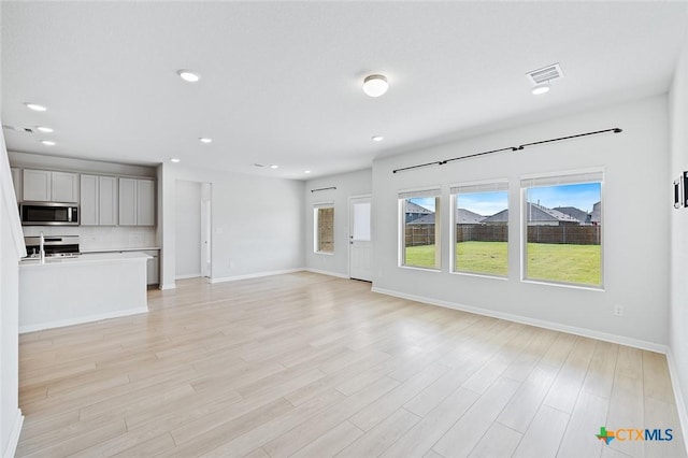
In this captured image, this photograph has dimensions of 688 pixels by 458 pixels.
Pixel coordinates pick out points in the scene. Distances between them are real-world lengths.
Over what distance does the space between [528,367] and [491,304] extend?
1.57m

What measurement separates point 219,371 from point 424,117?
140 inches

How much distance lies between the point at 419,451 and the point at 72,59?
12.4 feet

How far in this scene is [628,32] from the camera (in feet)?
6.75

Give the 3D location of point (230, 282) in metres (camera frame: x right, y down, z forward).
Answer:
(-2.71, 1.27, 7.07)

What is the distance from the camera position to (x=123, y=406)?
2195 millimetres

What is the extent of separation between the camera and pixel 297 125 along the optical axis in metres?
3.92

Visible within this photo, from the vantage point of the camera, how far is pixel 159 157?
5742 millimetres

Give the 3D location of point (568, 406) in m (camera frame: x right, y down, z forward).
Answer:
(1.65, 1.31, 2.18)

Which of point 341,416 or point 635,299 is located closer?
point 341,416

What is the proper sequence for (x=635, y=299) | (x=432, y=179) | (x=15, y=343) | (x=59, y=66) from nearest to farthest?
1. (x=15, y=343)
2. (x=59, y=66)
3. (x=635, y=299)
4. (x=432, y=179)

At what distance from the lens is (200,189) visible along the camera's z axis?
8.03m

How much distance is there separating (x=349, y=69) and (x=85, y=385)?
11.5 feet

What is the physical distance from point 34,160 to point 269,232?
4.72 meters

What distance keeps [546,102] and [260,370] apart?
4.04 m

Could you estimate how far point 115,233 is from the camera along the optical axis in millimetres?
6324

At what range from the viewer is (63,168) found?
18.7 feet

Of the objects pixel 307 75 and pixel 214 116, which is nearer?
pixel 307 75

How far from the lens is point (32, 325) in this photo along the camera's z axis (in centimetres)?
381

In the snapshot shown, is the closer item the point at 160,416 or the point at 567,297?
the point at 160,416

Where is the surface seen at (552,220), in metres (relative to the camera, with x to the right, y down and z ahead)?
(2.72, -0.11, 3.88)

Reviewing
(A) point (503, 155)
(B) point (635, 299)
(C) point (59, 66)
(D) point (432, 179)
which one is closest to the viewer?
(C) point (59, 66)

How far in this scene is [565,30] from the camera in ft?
6.65
